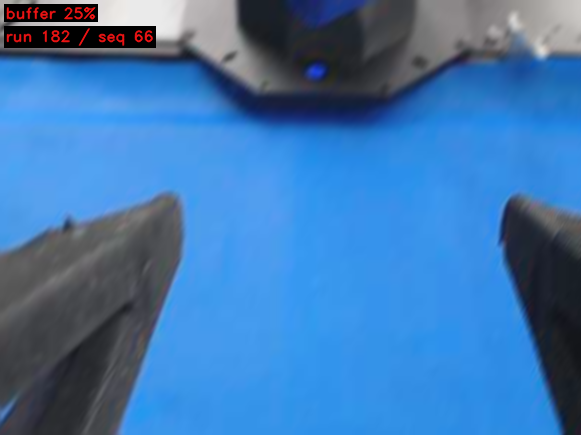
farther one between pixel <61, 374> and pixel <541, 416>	pixel <541, 416>
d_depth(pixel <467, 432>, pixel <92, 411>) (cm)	32.1
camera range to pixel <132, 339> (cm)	14.7
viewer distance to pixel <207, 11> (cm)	66.0
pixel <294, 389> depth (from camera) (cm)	47.4
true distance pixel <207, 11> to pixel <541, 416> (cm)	36.2
